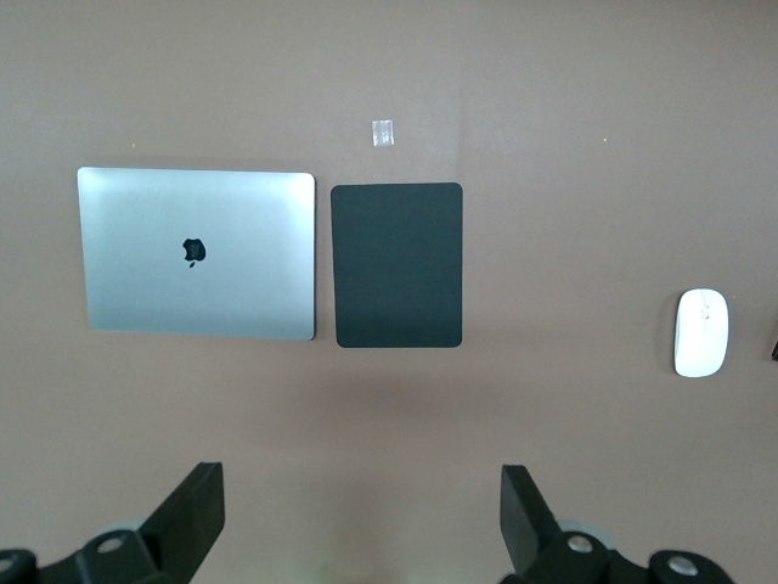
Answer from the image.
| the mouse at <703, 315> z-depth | 56.9 centimeters |
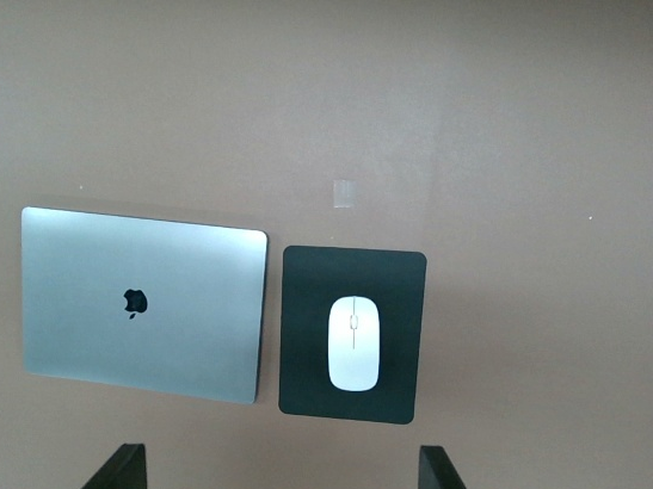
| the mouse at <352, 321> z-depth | 53.2 centimeters |
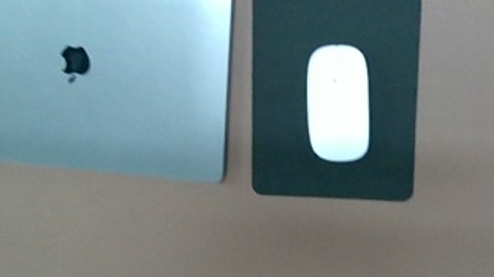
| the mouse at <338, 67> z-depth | 59.6 centimeters |
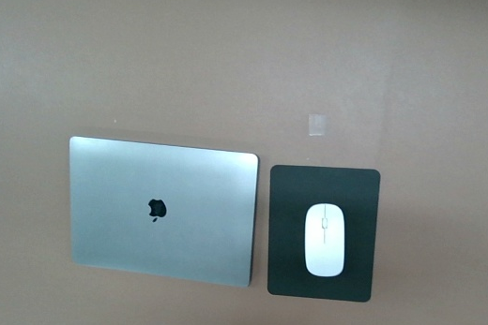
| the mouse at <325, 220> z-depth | 54.4 centimeters |
